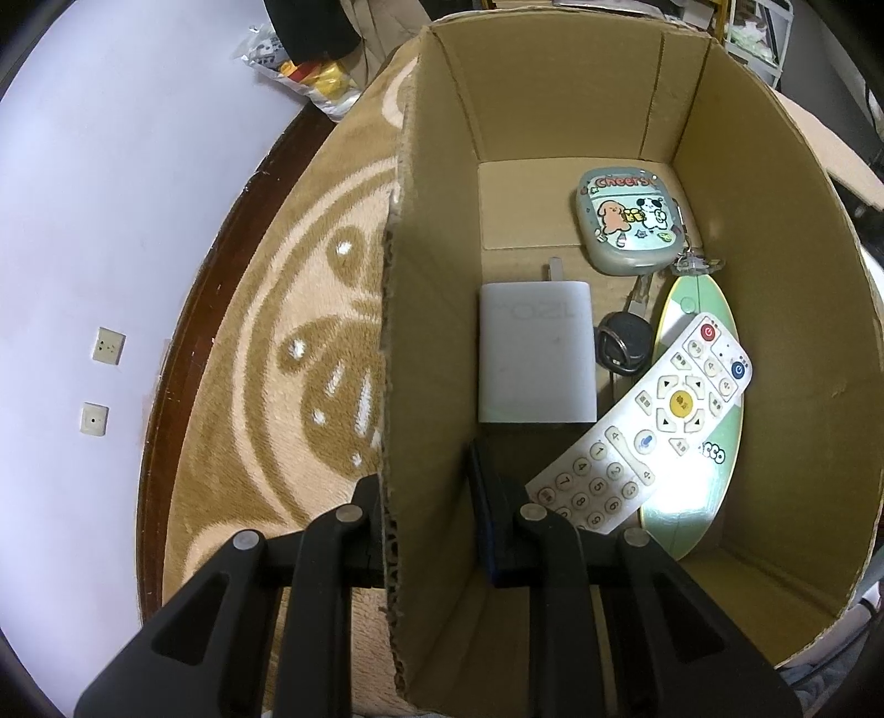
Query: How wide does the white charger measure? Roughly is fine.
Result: 5 centimeters
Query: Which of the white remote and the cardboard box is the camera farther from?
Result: The cardboard box
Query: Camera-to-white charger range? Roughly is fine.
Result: 14 centimeters
